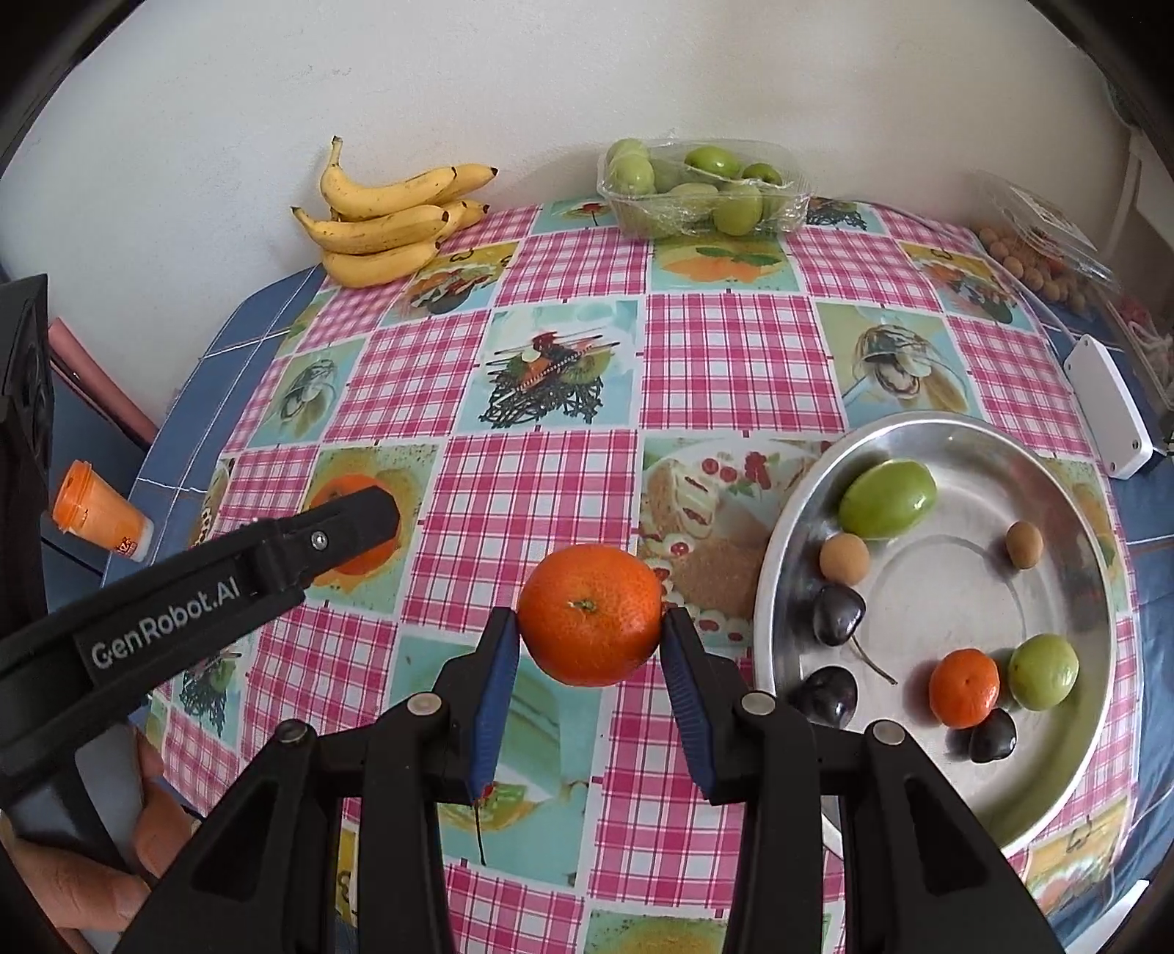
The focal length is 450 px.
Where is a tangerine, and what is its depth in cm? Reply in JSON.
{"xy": [588, 604], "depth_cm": 10.8}
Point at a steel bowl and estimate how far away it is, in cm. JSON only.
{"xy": [943, 588], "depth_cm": 17.7}
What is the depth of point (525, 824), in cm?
17.2
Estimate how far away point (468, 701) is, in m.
0.078
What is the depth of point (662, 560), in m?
0.221
